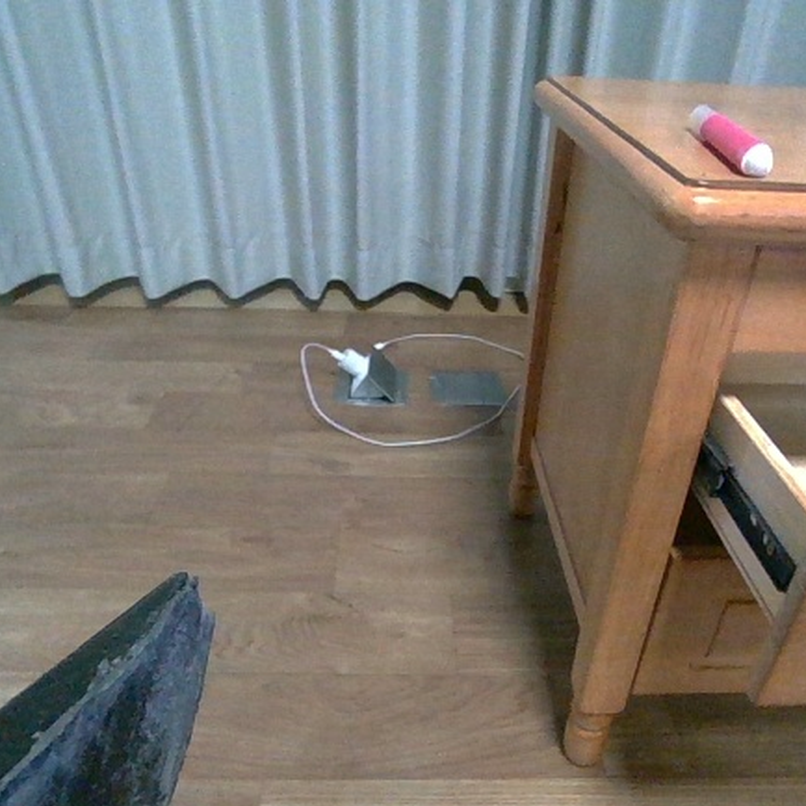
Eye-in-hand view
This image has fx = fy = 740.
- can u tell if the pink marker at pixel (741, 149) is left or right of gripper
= right
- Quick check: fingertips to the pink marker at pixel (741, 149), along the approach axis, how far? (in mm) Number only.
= 319
